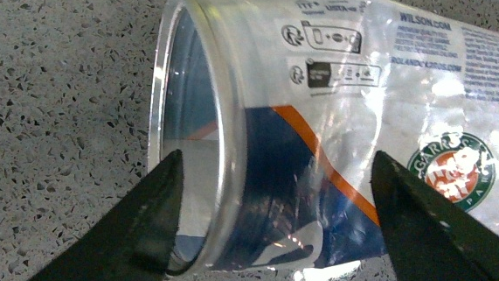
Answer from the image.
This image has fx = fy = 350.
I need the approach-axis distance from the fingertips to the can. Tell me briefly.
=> 0.005m from the fingertips.
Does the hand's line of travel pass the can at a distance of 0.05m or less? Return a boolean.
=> True
